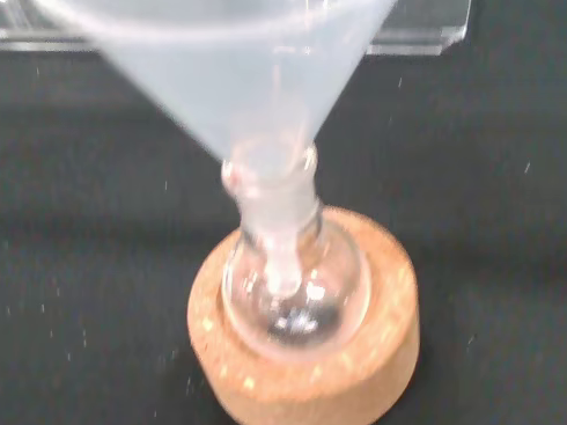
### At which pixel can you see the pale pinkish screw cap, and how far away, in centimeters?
Pale pinkish screw cap not found.

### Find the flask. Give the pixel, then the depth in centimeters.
<296, 288>, 22.4 cm

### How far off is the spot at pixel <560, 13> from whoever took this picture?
Approximately 37.2 cm.

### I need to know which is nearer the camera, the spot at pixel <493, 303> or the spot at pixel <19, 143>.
The spot at pixel <493, 303>.

